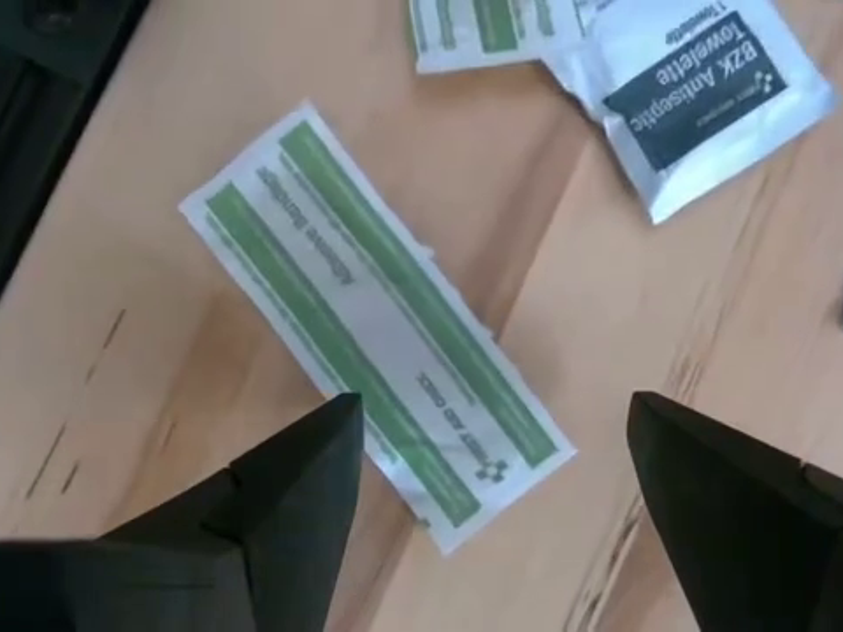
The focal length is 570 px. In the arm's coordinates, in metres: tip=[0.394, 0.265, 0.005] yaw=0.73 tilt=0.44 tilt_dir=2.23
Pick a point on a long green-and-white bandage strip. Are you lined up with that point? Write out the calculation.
Long green-and-white bandage strip: at (374, 367)
Where the gripper would land: (500, 407)
Gap right in the image ≈ -0.025 m
Gap up in the image ≈ 0.008 m
Image right, in the arm's axes = (cos(yaw), sin(yaw)) = (cos(0.73), sin(0.73)) = (0.745, 0.667)
Image up, in the arm's axes = (-sin(yaw), cos(yaw)) = (-0.667, 0.745)
Move = gap right × image right + gap up × image up = -0.025 × (0.745, 0.667) + 0.008 × (-0.667, 0.745) = (-0.024, -0.011) m
New position = tip + move = (0.394, 0.265) + (-0.024, -0.011) = (0.370, 0.254) m
Distance to move = √((-0.024)² + (-0.011)²) = 0.026 m
Lined up (within 0.02 m)? 0.026 ≥ 0.02, so no
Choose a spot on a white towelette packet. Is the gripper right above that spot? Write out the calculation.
White towelette packet: at (713, 88)
Where the gripper would land: (500, 407)
Gap right in the image ≈ 0.046 m
Gap up in the image ≈ 0.068 m
Image right, in the arm's axes = (cos(yaw), sin(yaw)) = (cos(0.73), sin(0.73)) = (0.745, 0.667)
Image up, in the arm's axes = (-sin(yaw), cos(yaw)) = (-0.667, 0.745)
Move = gap right × image right + gap up × image up = 0.046 × (0.745, 0.667) + 0.068 × (-0.667, 0.745) = (-0.011, 0.081) m
New position = tip + move = (0.394, 0.265) + (-0.011, 0.081) = (0.383, 0.346) m
Distance to move = √((-0.011)² + 0.081²) = 0.082 m
Lined up (within 0.02 m)? 0.082 ≥ 0.02, so no
